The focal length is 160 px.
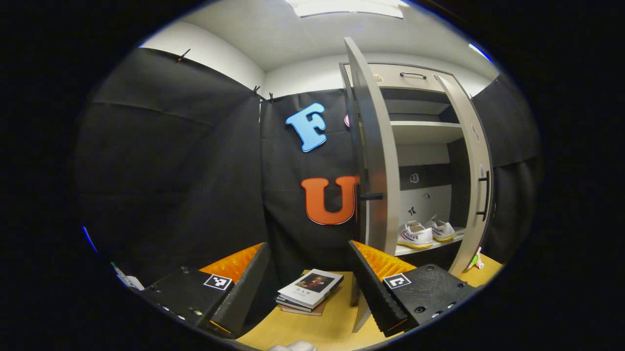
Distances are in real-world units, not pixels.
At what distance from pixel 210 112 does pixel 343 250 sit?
110.4 centimetres

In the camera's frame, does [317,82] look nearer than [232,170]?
No

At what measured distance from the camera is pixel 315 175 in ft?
2.898

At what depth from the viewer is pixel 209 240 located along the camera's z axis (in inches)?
21.44

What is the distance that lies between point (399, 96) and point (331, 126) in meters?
0.509

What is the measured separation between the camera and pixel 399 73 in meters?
0.363

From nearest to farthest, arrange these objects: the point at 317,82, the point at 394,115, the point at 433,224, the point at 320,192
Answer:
the point at 433,224 < the point at 394,115 < the point at 320,192 < the point at 317,82

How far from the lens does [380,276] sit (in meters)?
0.076

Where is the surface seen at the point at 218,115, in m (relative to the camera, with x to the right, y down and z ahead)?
(-0.484, -0.366, 0.647)

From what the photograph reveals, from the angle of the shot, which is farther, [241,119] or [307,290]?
[241,119]

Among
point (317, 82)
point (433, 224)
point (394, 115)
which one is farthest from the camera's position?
point (317, 82)

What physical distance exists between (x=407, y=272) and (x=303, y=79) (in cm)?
200.9

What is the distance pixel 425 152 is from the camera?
0.565 m

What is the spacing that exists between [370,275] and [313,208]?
2.546 ft

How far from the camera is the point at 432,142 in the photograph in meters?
0.526

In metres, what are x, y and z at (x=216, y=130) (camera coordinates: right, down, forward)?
(-0.476, -0.264, 0.647)

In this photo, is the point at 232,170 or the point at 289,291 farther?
the point at 232,170

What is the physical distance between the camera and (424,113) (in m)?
0.541

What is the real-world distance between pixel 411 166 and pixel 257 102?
1024 millimetres

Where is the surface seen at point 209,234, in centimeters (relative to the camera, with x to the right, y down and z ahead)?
(-46.2, 29.7, 55.4)

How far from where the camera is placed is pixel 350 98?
0.376 metres

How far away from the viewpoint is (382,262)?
0.311 feet

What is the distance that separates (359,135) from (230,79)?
34.16 inches
